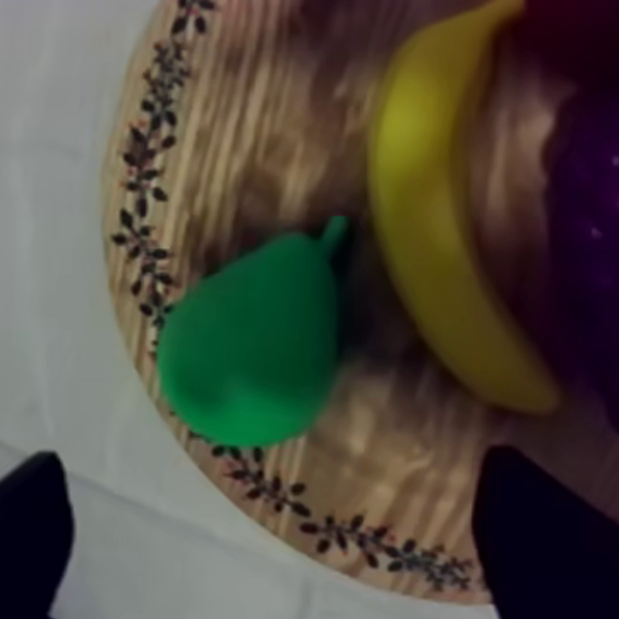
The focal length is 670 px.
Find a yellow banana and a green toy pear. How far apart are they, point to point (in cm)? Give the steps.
Yellow banana: at (441, 258), depth ≈ 21.3 cm
Green toy pear: at (252, 343), depth ≈ 22.3 cm
Gap across the image ≈ 6.8 cm
Depth gap = 22.3 − 21.3 = 1.0 cm
Straight-line distance = √(gap across the image² + depth gap²) = √(6.8² + 1.0²) = 6.9 cm
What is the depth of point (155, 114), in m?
0.27
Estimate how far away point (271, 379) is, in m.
0.22
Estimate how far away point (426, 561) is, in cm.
27.1
